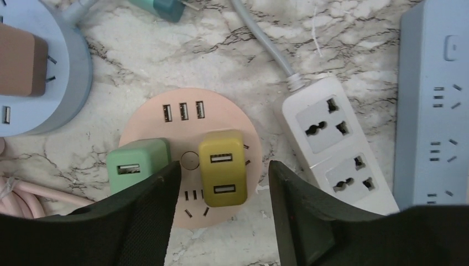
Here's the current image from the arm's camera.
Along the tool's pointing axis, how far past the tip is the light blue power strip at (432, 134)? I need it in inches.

1.4 in

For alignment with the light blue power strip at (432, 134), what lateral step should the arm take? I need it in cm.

16.0 cm right

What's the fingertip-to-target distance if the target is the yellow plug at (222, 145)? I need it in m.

0.020 m

